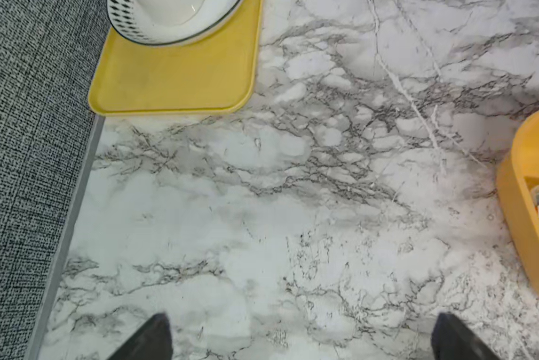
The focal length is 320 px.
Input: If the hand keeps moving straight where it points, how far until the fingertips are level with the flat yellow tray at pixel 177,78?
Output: Roughly 333 millimeters.
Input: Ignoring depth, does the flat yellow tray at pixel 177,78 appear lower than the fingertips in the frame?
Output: No.
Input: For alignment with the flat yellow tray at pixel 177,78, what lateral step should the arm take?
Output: 151 millimeters left.
